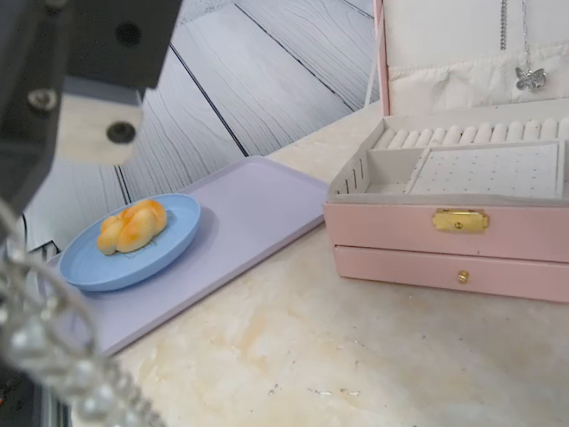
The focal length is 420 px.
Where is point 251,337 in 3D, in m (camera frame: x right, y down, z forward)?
(-0.031, 0.103, 0.369)

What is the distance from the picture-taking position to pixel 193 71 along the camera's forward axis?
70.0 cm

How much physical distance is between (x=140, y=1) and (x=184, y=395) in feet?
0.990

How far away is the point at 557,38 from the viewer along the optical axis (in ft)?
1.321

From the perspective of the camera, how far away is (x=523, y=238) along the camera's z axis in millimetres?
301

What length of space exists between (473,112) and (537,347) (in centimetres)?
22.8

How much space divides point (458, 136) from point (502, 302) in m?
0.163

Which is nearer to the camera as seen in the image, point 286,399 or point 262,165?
point 286,399

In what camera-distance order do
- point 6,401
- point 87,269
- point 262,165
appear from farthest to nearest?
point 262,165 → point 87,269 → point 6,401

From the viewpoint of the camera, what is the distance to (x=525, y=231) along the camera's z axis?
298 millimetres

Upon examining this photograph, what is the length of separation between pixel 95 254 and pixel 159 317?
0.195 metres

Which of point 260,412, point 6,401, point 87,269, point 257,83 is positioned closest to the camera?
point 260,412

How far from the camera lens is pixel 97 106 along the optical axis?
0.367 ft

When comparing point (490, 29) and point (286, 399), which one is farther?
point (490, 29)

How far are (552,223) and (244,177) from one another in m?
0.432

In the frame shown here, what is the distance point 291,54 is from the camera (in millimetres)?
757

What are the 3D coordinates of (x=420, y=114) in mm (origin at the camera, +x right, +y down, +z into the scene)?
(142, -95, 460)

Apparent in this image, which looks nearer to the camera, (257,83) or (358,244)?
(358,244)

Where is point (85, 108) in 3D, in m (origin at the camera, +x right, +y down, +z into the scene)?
(-0.053, -0.026, 0.110)

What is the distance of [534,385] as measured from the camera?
0.267 meters

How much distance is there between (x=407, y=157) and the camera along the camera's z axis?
1.368 feet

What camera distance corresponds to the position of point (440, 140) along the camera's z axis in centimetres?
42.0

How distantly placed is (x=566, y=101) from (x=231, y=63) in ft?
1.620
